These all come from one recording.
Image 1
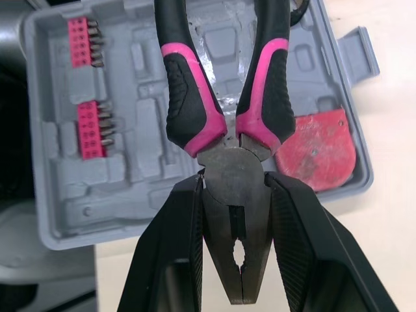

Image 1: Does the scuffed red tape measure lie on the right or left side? right
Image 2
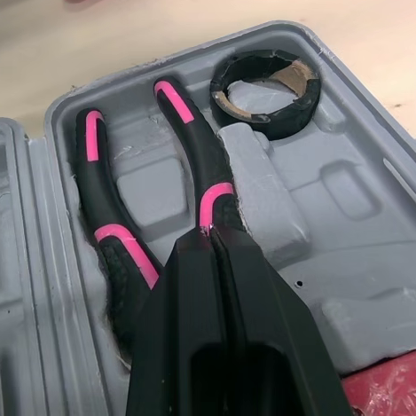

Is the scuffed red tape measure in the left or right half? right
